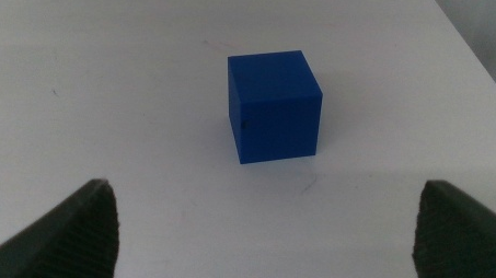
1. Must the jaws be moved left so they line up with the blue cube at (276, 95)? Format: JSON
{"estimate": false}
2. Given the gripper's current pointing direction, how far ahead of the fingertips is the blue cube at (276, 95)? [inches] Format: JSON
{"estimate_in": 6.6}
